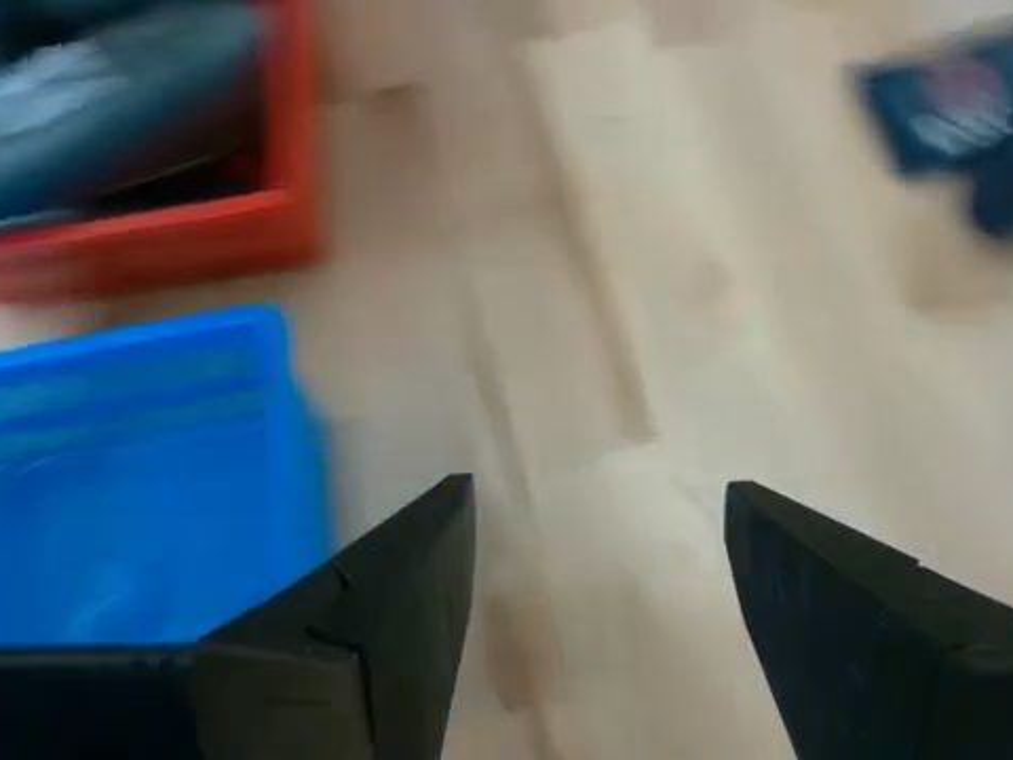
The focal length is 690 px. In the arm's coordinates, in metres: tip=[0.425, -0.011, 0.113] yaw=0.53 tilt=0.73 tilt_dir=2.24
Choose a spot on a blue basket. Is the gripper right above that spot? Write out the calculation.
Blue basket: at (72, 497)
Going straight down, the gripper lands at: (615, 570)
Error right in the picture ≈ -0.164 m
Error up in the picture ≈ 0.022 m
Picture right, in the arm's axes = (cos(yaw), sin(yaw)) = (cos(0.53), sin(0.53)) = (0.863, 0.506)
Picture up, in the arm's axes = (-sin(yaw), cos(yaw)) = (-0.506, 0.863)
Move = error right * picture right + error up * picture up = -0.164 * (0.863, 0.506) + 0.022 * (-0.506, 0.863) = (-0.153, -0.064) m
Target = tip + move = (0.425, -0.011) + (-0.153, -0.064) = (0.272, -0.075) m
Length of the move = sqrt((-0.153)^2 + (-0.064)^2) = 0.166 m
Lined up (within 0.02 m)? 0.166 >= 0.02, so no
